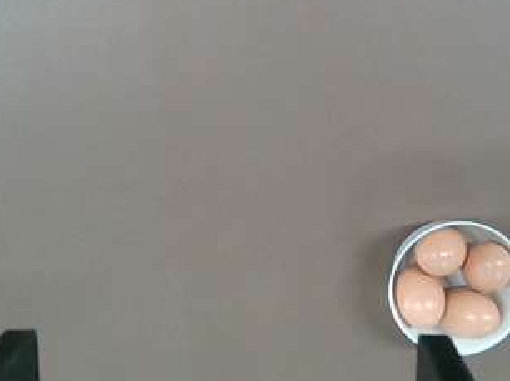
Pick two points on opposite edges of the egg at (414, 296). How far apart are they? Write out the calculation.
True size ≈ 4.0 cm
Opposite edges: (395, 296), (444, 296)
Size in the image = 444 - 395 = 49 px
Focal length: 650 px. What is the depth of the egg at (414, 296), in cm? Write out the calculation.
Depth = focal length * true size / size in the image = 650 * 4.0 / 49 = 53.1 cm
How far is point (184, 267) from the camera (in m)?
0.582
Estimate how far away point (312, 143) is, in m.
0.568
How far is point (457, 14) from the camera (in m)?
0.554
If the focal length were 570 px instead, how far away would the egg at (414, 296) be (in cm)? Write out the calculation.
Depth = focal length * true size / size in the image = 570 * 4.0 / 49 = 46.5 cm
